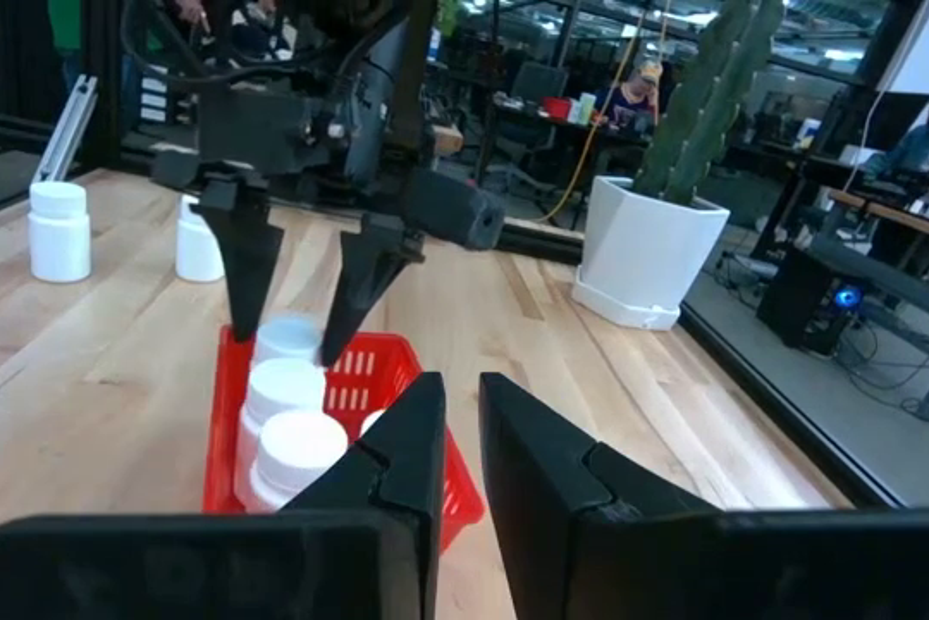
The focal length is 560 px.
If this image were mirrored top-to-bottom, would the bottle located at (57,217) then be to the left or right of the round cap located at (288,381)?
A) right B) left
B) left
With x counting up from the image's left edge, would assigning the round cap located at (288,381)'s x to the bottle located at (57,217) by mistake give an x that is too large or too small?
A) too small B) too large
B) too large
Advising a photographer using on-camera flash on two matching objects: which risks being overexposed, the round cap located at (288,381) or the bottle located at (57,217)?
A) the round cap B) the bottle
A) the round cap
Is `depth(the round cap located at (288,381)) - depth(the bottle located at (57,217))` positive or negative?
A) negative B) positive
A) negative
